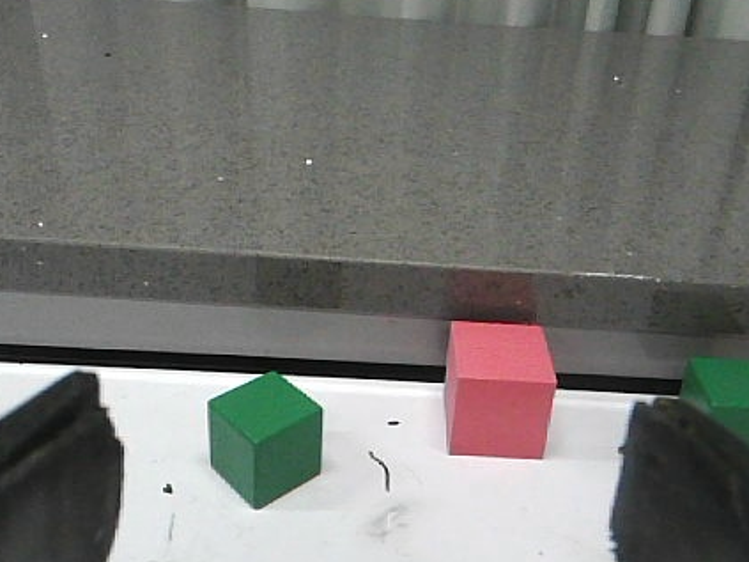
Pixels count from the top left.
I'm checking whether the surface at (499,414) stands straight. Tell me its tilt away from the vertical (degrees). 1°.
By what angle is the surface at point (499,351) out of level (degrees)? 1°.
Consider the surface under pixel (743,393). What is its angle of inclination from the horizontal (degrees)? 2°.
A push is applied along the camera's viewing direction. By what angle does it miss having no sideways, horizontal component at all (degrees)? 58°.
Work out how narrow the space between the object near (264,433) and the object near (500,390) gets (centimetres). 8.1 cm.
